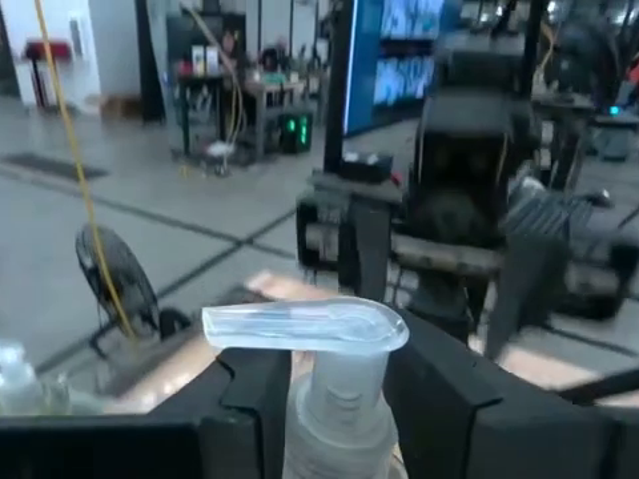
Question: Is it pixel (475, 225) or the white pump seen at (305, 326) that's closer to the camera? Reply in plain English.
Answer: The white pump seen at (305, 326) sits closer.

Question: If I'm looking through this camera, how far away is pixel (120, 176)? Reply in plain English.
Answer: Its depth is about 13.8 feet.

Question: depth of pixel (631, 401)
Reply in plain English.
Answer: Approximately 2.2 feet.

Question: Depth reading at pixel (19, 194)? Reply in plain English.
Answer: 11.5 feet or so.

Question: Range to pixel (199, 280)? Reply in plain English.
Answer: Roughly 8.4 feet.

